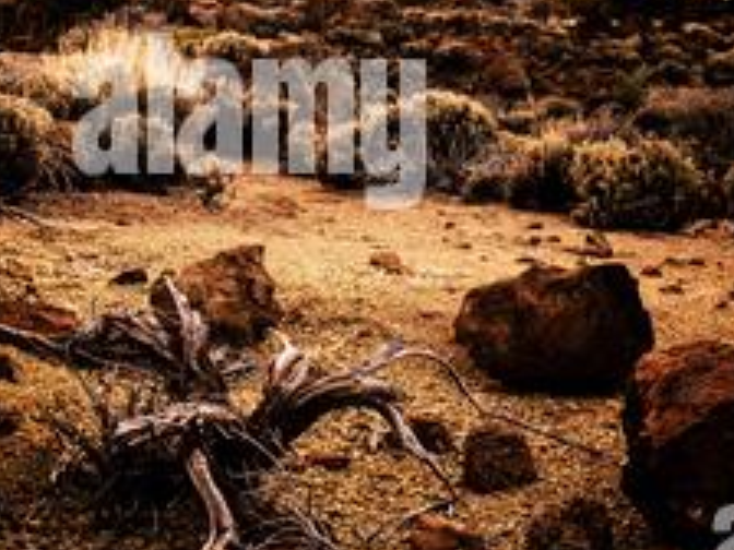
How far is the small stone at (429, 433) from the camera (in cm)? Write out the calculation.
Opposite edges: (418, 416), (443, 454)
True size: about 13.3 cm
Apparent size = sqrt((443 - 418)^2 + (454 - 416)^2) = 45 px
Focal length: about 1070 px
Distance = focal length * true size / apparent size = 1070 * 13.3 / 45 = 316.2 cm
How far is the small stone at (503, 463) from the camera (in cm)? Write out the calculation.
Opposite edges: (459, 463), (536, 463)
True size: about 20.7 cm
Apparent size = 536 - 459 = 77 px
Distance = focal length * true size / apparent size = 1070 * 20.7 / 77 = 287.6 cm
